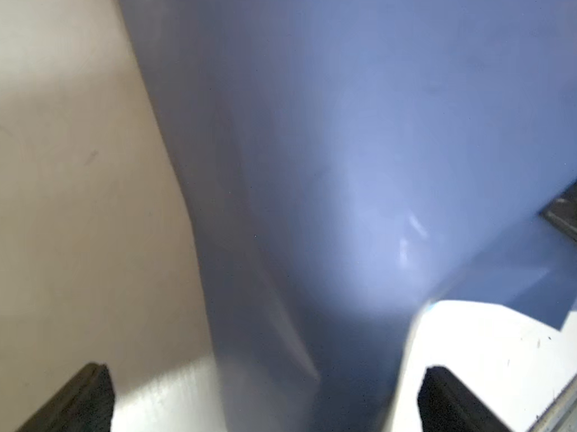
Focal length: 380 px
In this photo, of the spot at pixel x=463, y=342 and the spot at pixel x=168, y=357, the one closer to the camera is the spot at pixel x=168, y=357.
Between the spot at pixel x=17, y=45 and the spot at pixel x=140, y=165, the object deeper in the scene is the spot at pixel x=140, y=165.
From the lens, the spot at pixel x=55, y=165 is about 10 cm away.
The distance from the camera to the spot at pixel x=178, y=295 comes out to 12 cm.
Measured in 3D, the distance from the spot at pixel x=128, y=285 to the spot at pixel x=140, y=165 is 3 cm.
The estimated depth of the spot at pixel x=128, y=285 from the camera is 11 cm.
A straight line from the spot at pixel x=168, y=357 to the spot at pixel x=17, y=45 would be 9 cm long.
